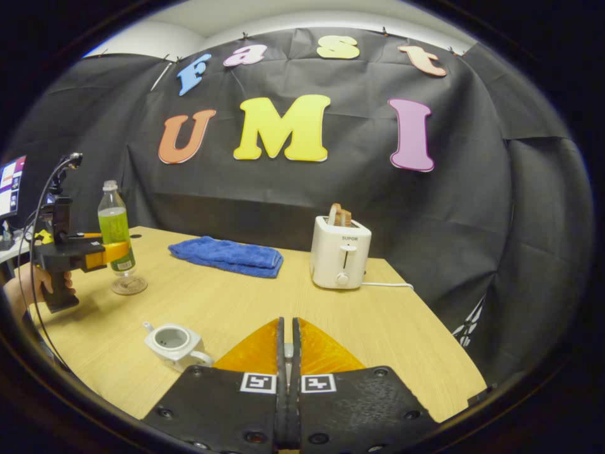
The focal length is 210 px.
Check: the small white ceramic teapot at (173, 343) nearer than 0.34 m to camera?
Yes.
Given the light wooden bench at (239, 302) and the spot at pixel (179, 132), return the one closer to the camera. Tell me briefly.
The light wooden bench at (239, 302) is in front.
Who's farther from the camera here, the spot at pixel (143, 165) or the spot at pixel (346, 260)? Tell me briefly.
Looks like the spot at pixel (143, 165).
